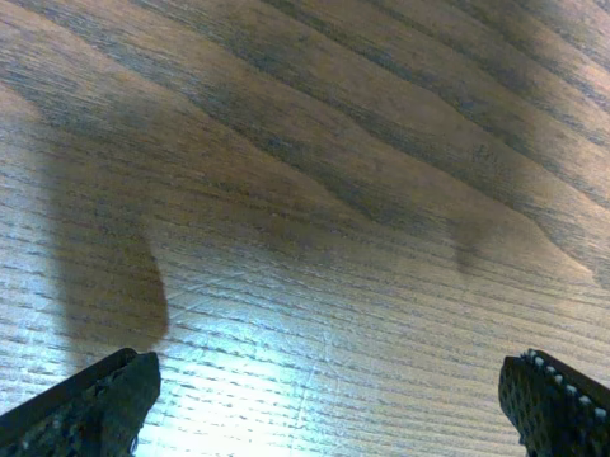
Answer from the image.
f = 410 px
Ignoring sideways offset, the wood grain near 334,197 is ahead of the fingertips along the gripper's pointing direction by 1.2 in.
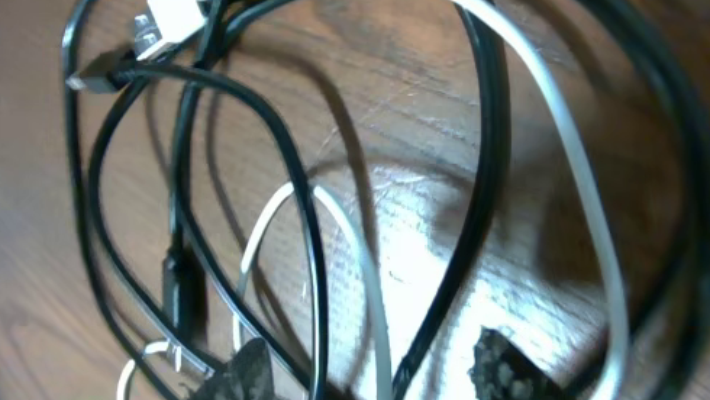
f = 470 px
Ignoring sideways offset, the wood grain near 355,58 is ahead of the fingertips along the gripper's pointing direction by 2.0 in.
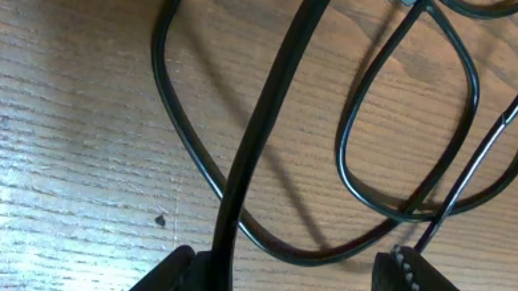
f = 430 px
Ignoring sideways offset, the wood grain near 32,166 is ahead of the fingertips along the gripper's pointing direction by 1.8 in.
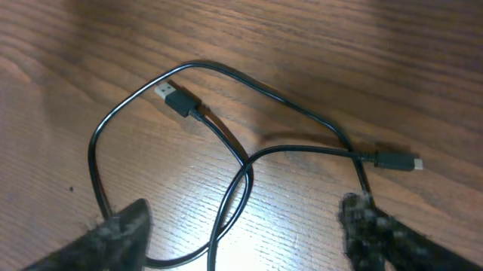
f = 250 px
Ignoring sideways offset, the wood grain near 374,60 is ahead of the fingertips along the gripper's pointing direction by 3.8 in.
